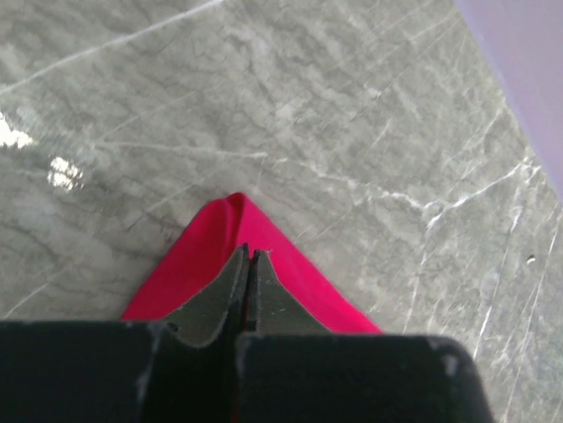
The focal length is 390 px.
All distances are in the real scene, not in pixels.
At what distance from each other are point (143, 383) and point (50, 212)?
15.8cm

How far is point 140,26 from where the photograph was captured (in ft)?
0.589

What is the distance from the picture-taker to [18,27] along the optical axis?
153mm

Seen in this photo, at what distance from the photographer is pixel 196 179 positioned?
0.203 m

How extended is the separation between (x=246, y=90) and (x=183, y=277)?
4.21 inches

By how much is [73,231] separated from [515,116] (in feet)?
1.325

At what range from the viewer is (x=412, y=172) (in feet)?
0.997

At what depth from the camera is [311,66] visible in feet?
0.785

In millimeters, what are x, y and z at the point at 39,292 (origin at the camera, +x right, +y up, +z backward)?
(-106, -36, -165)

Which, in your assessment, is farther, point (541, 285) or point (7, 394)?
point (541, 285)

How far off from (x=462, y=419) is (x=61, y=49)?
19.1cm

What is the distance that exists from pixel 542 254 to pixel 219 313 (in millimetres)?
486

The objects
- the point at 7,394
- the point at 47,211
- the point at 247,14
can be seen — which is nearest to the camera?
the point at 7,394

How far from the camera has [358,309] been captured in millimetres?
283

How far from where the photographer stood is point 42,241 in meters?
0.164

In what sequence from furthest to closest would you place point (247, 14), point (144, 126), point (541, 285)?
point (541, 285)
point (247, 14)
point (144, 126)

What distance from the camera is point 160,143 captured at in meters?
0.190

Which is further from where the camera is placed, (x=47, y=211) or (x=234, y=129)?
(x=234, y=129)

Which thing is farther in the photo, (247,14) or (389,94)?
(389,94)

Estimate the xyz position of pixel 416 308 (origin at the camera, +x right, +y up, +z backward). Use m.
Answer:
(0.111, -0.080, -0.322)

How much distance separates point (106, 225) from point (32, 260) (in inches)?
1.32

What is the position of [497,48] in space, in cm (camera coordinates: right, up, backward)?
(18.9, 14.3, -34.2)

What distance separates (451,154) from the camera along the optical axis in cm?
33.2
